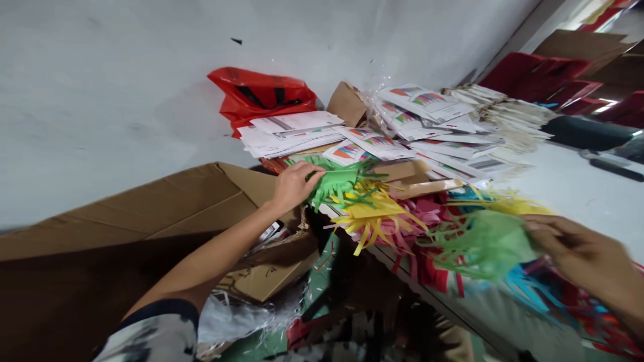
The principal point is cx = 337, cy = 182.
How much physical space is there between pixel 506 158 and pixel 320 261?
1.145 m

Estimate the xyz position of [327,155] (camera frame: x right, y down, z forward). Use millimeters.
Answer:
(-35, -120, 531)

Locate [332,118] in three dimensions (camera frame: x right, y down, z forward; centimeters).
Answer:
(-2.3, -32.7, 61.3)

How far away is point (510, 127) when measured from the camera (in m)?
0.627

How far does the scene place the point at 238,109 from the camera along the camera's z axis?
1.530 feet

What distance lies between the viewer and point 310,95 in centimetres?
62.7

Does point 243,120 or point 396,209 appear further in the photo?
point 243,120

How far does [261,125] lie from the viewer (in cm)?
51.4

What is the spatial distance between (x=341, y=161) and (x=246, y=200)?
560mm

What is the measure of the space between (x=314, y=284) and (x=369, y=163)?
1.034 m

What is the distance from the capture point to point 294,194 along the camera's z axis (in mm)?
308

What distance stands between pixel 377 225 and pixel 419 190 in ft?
0.475

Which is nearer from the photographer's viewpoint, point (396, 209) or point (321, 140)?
point (396, 209)

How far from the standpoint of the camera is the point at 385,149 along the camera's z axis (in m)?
0.481

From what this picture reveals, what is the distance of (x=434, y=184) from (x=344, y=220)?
0.247 metres

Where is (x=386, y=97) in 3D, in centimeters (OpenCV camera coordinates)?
(15.4, -36.3, 51.0)

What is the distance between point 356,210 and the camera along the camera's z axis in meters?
0.351

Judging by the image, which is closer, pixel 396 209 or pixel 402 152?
pixel 396 209

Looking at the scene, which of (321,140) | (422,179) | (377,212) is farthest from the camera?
(321,140)

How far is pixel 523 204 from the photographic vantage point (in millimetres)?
354

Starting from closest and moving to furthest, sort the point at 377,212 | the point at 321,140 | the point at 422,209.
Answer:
the point at 377,212 < the point at 422,209 < the point at 321,140

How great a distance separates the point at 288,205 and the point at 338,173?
15.8 cm

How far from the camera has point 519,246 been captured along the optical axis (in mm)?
246
